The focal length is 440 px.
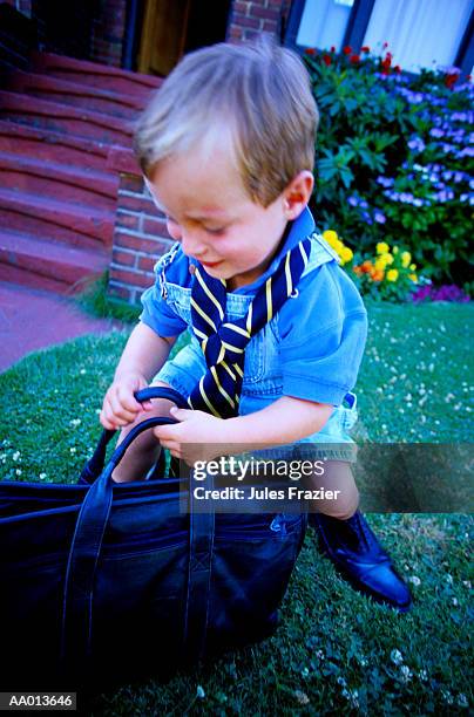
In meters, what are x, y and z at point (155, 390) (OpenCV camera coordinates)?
(-0.20, 0.08, 1.08)

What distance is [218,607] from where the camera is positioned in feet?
3.64

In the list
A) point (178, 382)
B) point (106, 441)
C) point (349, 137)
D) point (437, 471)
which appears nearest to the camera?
point (106, 441)

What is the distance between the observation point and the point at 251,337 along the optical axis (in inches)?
45.6

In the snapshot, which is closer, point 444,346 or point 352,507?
point 352,507

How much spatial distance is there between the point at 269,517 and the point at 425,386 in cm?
221

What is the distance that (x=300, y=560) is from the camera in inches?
62.0

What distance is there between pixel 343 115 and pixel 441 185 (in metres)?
1.18

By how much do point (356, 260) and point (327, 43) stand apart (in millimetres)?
3169

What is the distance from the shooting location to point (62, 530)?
2.98 ft

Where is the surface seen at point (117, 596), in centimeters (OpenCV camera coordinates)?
(-27, 53, 98)

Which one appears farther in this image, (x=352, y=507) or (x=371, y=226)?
(x=371, y=226)

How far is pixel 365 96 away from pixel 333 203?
3.26 ft

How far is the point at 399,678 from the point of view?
4.11ft

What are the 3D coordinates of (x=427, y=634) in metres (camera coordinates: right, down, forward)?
(0.60, 0.88, 1.39)

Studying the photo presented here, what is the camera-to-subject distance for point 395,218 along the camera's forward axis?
4.43m

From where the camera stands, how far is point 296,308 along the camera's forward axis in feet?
3.53

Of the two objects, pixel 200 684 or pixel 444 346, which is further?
pixel 444 346

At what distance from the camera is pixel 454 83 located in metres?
5.09

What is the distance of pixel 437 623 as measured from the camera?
4.69ft

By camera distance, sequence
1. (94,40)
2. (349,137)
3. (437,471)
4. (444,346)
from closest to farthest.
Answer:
(437,471)
(444,346)
(349,137)
(94,40)

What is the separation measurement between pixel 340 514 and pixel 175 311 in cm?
87

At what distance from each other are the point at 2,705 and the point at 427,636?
3.94 feet
